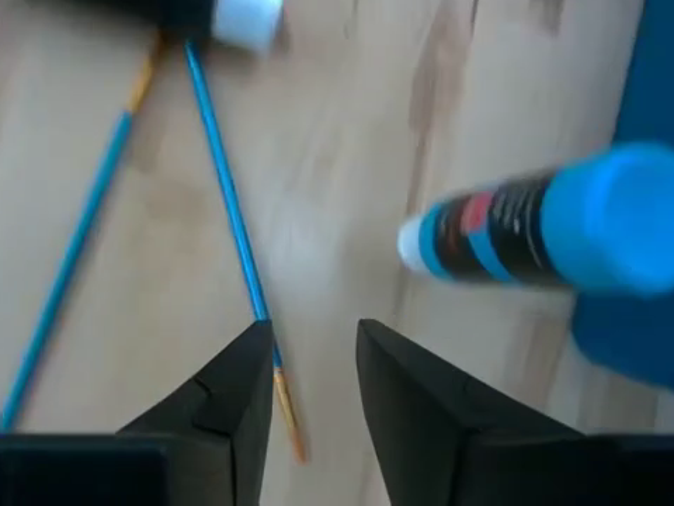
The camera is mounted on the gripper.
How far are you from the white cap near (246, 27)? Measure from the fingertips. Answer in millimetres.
112
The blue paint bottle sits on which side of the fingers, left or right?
right
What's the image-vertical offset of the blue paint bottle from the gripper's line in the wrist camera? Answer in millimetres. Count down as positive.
-29
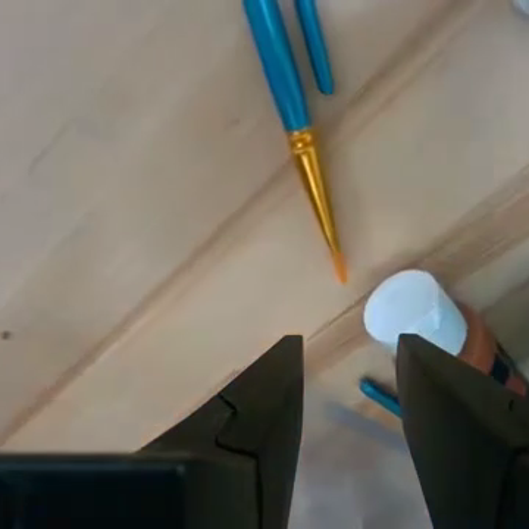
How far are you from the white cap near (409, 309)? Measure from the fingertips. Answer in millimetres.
47
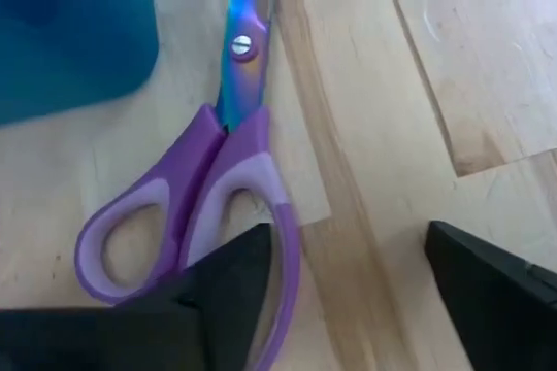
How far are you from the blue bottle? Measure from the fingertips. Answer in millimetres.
100
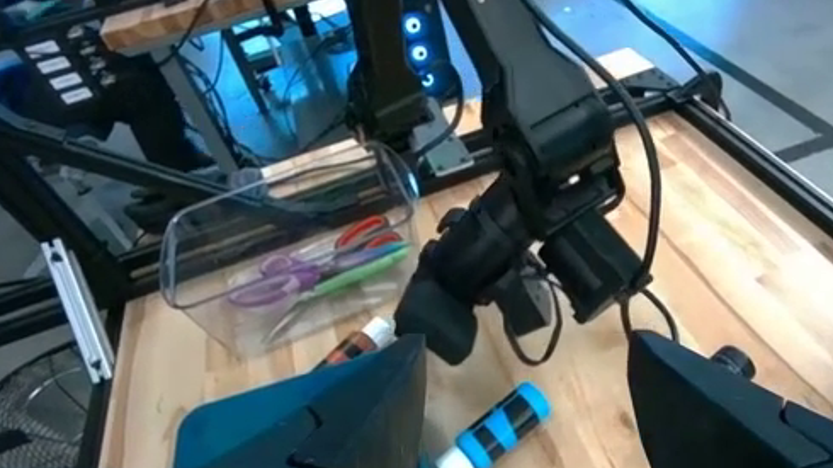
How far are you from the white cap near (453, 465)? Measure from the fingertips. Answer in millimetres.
338
